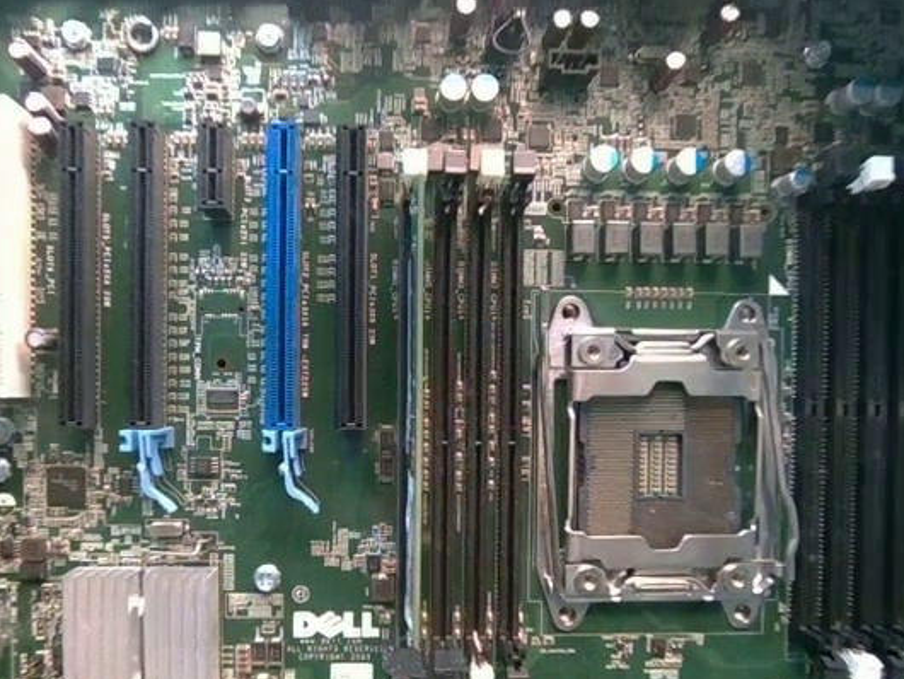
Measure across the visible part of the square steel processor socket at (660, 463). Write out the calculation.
Physical span ≈ 8.4 cm
Opposite edges: (660, 330), (662, 602)
Apparent span = √((662 − 660)² + (602 − 330)²) = 272 px
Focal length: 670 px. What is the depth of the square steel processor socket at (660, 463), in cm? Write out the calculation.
Depth = focal length × physical span ÷ apparent span = 670 × 8.4 ÷ 272 = 20.7 cm
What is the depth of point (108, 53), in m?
0.202
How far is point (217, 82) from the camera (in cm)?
20.4
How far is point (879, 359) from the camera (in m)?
0.209
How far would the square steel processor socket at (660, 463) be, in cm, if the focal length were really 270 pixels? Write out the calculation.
Depth = focal length × physical span ÷ apparent span = 270 × 8.4 ÷ 272 = 8.3 cm
